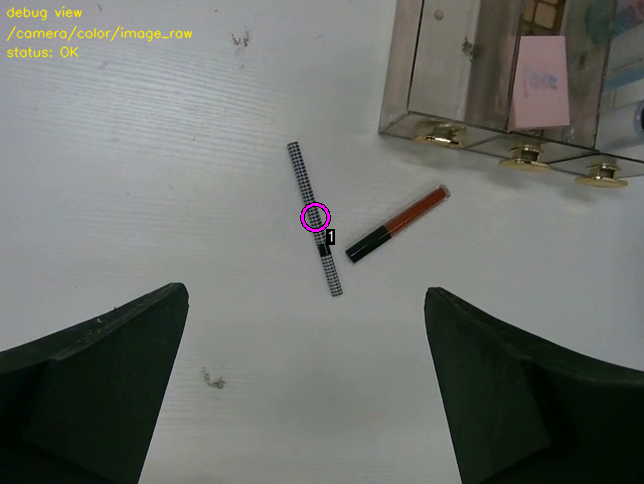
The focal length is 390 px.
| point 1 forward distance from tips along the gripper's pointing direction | 13.9 cm |
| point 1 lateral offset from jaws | Right 0.3 cm |
